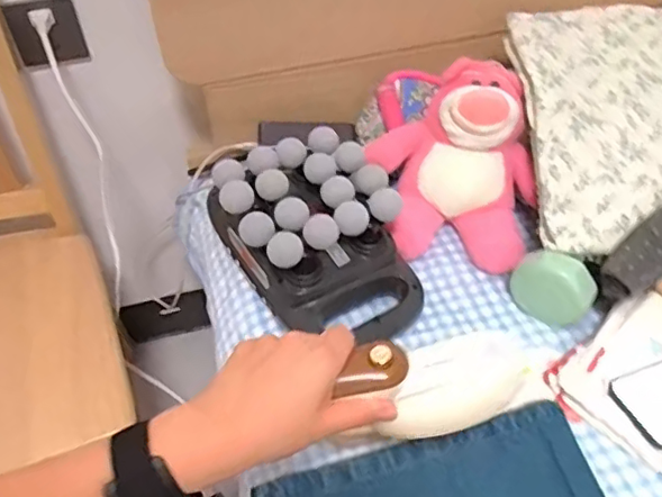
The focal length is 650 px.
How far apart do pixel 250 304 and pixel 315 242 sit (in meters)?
0.131

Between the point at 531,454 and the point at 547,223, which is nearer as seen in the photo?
the point at 531,454

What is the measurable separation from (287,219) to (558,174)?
0.294 m

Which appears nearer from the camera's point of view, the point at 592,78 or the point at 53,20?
the point at 592,78

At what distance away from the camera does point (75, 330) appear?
2.658 ft

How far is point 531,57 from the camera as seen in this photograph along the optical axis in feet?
2.440

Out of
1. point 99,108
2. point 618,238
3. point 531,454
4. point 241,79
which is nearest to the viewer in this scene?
point 531,454

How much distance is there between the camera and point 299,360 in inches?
16.23

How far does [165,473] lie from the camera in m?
0.371

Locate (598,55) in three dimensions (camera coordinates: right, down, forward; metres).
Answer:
(0.304, -0.219, 0.741)

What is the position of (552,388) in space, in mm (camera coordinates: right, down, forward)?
(218, 138, 642)

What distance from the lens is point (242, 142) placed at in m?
0.900

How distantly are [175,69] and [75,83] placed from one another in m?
0.174

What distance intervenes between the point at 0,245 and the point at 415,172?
59.1 cm

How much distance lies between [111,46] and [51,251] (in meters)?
0.292

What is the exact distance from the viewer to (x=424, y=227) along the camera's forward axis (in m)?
0.773

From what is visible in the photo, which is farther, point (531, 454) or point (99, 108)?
point (99, 108)

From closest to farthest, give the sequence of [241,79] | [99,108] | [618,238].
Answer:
[618,238], [241,79], [99,108]

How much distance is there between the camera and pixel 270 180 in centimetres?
69.0

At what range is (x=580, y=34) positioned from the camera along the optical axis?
757 mm

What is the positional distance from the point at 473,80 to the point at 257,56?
27.2 centimetres

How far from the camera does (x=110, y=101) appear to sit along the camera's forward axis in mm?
962

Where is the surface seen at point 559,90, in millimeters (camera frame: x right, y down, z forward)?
(252, -175, 722)
